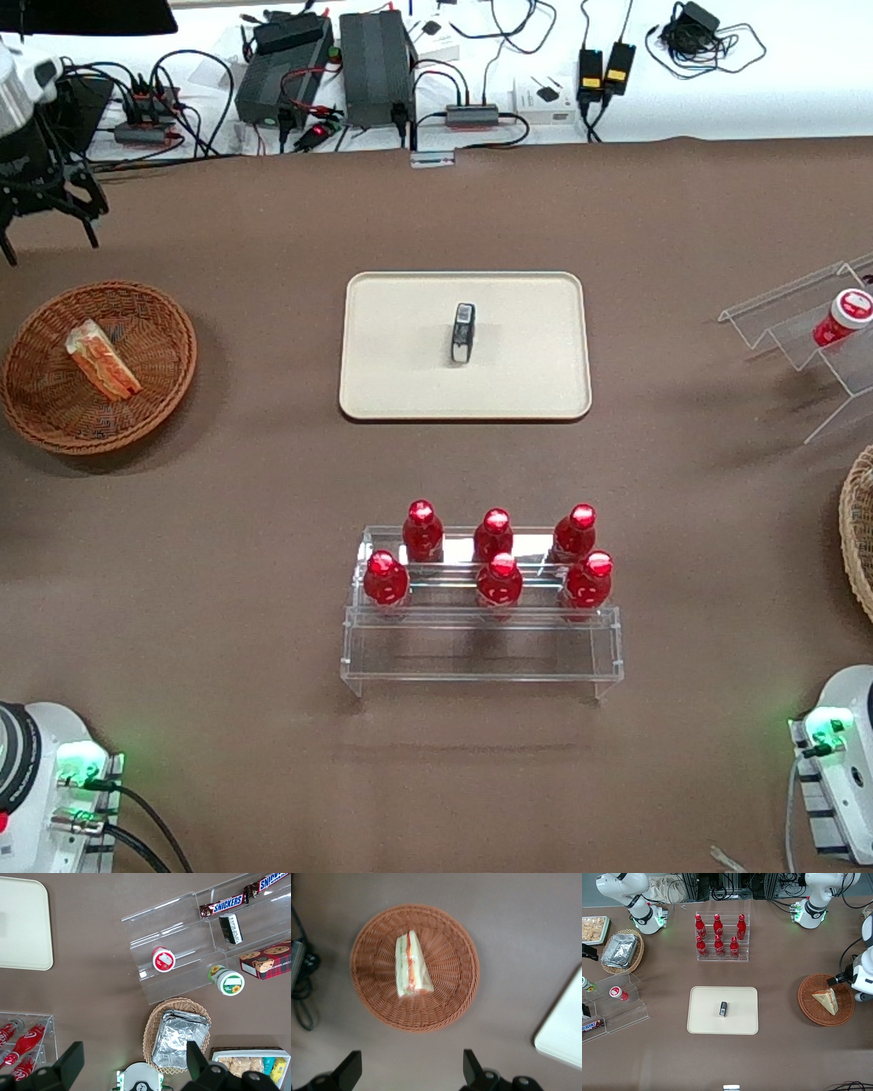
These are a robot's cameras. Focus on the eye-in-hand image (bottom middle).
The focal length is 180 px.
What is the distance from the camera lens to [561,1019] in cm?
45.1

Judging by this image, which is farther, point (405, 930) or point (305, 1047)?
point (305, 1047)

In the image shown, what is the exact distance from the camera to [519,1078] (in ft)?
0.329

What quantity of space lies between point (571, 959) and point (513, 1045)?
260 millimetres

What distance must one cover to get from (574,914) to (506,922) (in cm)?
14.8

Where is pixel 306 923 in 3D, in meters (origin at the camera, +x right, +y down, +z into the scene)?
(-0.325, -0.152, 0.435)

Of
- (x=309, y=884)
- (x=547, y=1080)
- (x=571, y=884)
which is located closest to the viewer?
(x=571, y=884)

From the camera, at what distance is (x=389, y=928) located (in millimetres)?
389

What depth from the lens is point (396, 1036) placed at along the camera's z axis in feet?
1.626

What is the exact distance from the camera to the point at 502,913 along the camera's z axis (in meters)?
0.401

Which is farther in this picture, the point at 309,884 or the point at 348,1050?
the point at 348,1050

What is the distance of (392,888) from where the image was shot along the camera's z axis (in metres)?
0.404

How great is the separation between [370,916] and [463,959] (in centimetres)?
24.7

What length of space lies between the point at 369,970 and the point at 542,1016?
44.9cm

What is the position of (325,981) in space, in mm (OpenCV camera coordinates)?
(-300, -8, 470)

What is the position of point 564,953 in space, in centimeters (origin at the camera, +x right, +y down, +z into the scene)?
(30.1, -7.3, 41.4)

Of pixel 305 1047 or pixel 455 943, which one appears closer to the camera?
pixel 455 943

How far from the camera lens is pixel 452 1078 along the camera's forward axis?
51.8cm

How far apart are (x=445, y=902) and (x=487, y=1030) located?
1.119ft

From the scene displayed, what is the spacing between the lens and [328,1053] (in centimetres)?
52.4

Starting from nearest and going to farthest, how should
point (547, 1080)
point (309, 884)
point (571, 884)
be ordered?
point (571, 884)
point (309, 884)
point (547, 1080)

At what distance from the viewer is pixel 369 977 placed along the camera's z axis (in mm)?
421

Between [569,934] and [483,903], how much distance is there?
0.211m
